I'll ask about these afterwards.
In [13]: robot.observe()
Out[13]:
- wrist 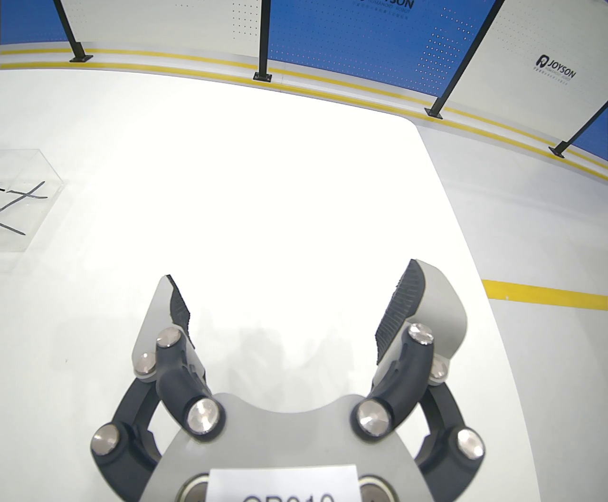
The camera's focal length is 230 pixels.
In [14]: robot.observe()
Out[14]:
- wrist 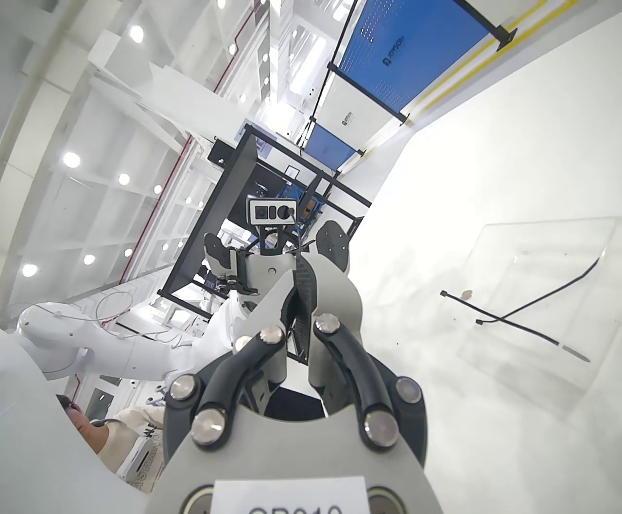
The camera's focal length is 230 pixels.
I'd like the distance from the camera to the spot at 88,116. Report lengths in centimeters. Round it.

227

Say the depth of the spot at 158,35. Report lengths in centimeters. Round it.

239

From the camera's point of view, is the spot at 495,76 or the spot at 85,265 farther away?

spot at 85,265

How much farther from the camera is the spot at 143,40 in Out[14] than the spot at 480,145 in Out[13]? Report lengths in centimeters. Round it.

37

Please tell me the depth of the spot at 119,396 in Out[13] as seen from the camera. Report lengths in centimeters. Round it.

15

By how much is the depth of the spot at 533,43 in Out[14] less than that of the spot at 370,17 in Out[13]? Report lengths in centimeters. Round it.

44

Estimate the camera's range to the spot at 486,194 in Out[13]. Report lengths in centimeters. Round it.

149

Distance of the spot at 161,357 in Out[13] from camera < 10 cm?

yes

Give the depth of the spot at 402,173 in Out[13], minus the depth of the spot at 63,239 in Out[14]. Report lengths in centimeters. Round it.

-234

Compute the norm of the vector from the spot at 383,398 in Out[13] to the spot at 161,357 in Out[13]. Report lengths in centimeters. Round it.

7

